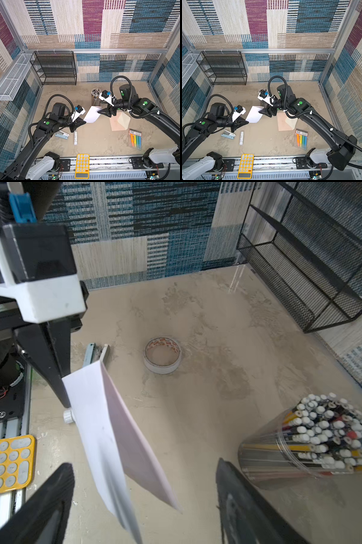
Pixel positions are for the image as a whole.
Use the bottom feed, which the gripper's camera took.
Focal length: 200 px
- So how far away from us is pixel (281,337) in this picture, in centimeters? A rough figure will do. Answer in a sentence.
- The distance between the lens and pixel (281,337) is 59 centimeters.
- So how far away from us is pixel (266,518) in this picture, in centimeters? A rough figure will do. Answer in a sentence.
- The distance between the lens and pixel (266,518) is 7 centimeters.
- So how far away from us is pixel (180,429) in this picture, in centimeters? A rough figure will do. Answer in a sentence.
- The distance between the lens and pixel (180,429) is 41 centimeters.
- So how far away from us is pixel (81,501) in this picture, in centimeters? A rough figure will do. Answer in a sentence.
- The distance between the lens and pixel (81,501) is 32 centimeters.
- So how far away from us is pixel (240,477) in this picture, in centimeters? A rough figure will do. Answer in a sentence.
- The distance between the lens and pixel (240,477) is 9 centimeters.
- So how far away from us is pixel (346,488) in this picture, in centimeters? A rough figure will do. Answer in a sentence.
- The distance between the lens and pixel (346,488) is 41 centimeters.
